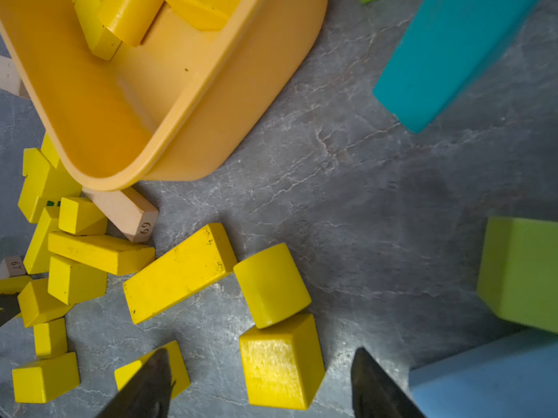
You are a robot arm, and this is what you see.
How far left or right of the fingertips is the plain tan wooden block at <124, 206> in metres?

0.097 meters left

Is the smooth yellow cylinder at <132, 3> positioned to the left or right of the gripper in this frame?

left

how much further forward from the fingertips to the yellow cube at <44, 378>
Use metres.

around 0.080 meters

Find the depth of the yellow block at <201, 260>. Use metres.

around 0.159 meters

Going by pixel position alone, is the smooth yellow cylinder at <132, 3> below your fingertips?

no

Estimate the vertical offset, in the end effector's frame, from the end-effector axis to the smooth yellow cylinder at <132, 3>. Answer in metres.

0.124 meters up

